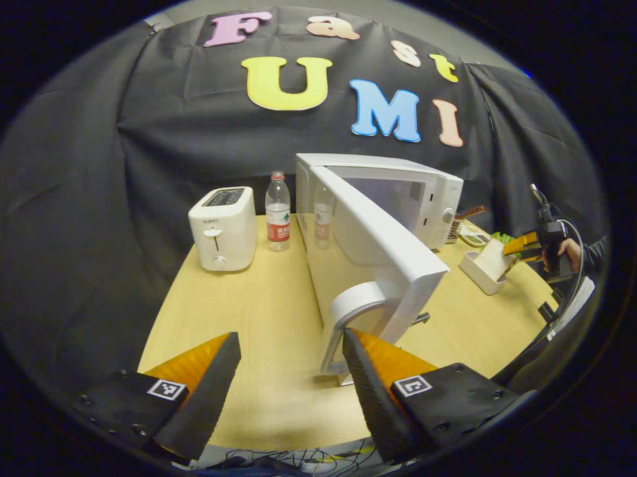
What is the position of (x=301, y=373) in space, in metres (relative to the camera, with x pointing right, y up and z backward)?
(-0.018, -0.235, -0.264)

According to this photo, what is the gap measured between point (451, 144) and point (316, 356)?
1.213 meters

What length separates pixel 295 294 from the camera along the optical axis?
43.3 centimetres

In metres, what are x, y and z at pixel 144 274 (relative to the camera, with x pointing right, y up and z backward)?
(-0.709, -0.170, -0.648)

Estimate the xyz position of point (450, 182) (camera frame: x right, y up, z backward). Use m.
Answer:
(0.369, 0.174, -0.487)

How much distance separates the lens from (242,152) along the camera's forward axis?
639 mm

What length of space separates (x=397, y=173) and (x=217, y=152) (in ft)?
1.864

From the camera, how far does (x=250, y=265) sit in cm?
50.8

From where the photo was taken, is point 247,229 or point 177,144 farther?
point 177,144

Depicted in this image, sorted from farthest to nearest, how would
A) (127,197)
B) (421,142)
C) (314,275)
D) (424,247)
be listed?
1. (421,142)
2. (127,197)
3. (314,275)
4. (424,247)

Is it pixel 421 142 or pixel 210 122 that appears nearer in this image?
pixel 210 122

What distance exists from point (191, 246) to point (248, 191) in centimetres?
43.7

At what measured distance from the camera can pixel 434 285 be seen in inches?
4.86

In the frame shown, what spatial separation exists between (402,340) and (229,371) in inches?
13.25

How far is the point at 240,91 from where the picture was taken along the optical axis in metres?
0.530

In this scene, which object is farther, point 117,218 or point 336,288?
point 117,218

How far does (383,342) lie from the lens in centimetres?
12.0

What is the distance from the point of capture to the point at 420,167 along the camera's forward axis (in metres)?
0.552

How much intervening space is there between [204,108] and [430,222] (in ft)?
2.762

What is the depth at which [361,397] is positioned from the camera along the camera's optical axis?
0.081m

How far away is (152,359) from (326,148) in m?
0.864

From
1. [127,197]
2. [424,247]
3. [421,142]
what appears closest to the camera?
[424,247]

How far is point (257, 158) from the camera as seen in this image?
0.667 meters
